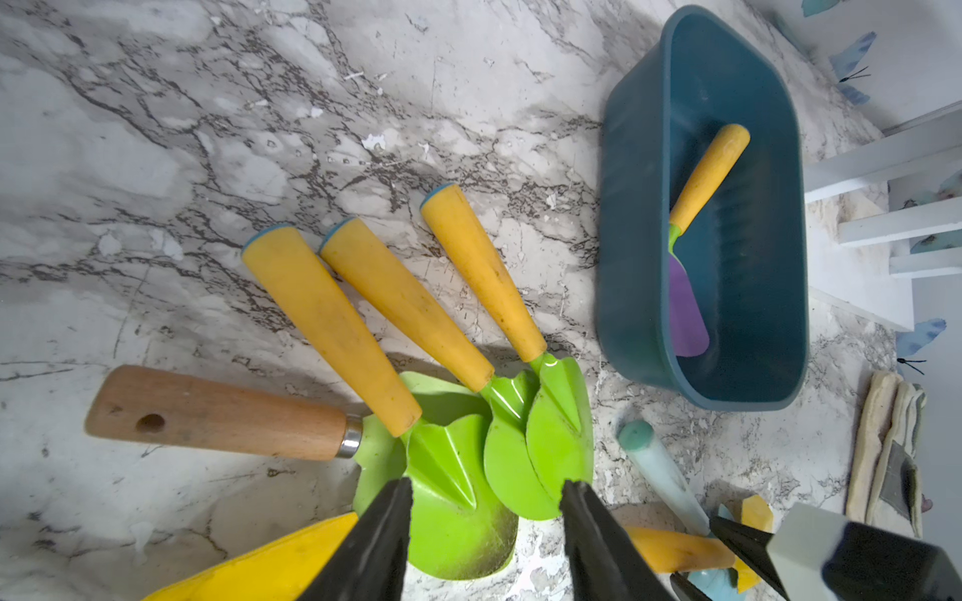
[request] Suppose a robot labels objects in order along a horizontal pass, and the yellow handle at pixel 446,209 gets an earlier label than the purple shovel. Did it start at the right or left?
[reply] Left
[request] If the purple shovel were moved halfway toward the yellow handle, would it then be right of the yellow handle in the camera's view?
[reply] Yes
[request] After flipping this image so top swaps with bottom, is the dark teal storage box at pixel 703,82 on the right or left?
[reply] Right
